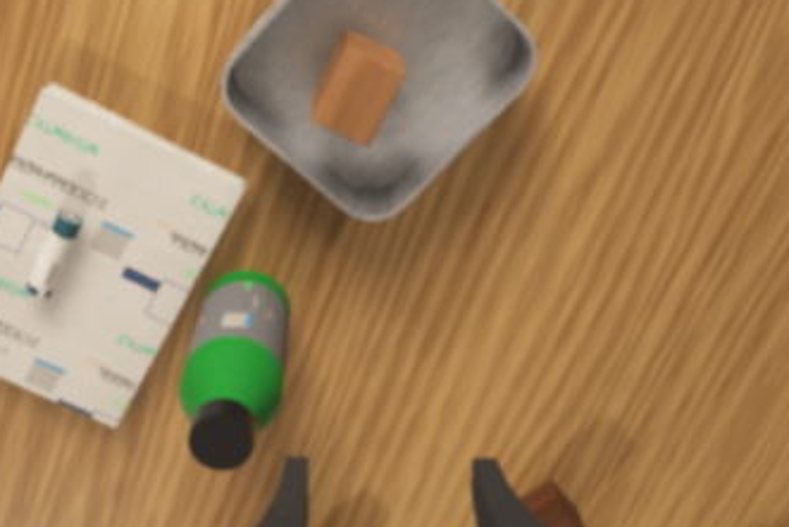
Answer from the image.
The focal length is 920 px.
Prompt: If the gripper were to line up with the block at (556, 513), would it shift left or right? Answer in a sentence.
Response: Measured against the claw, the block at (556, 513) lies right.

Prompt: how should u move the fingers to reach the tray at (401, 17) (side, height, depth)
[centimetres] Round it. Answer in a sentence.
Response: In the tool frame, the tray at (401, 17) is offset from the fingertips by 2cm to the right, 1cm up and 35cm forward.

Prompt: Report the depth value at the bottle. [centimetres] Round it. Answer in a sentence.
Response: The bottle appears at a camera distance of 43cm.

Prompt: Advance the TCP 70cm along its approach direction: would it remain short of the block at (358, 89)?
Response: No

Prompt: After going 80cm forward, am I still short of the book?
Response: No

Prompt: As viewed from the wrist camera, by how much is the block at (556, 513) above or below the gripper's line? [centimetres] Round it. Answer in a sentence.
Response: Measured in the wrist cam image, the block at (556, 513)'s vertical distance from the end effector's aim line is 27cm down.

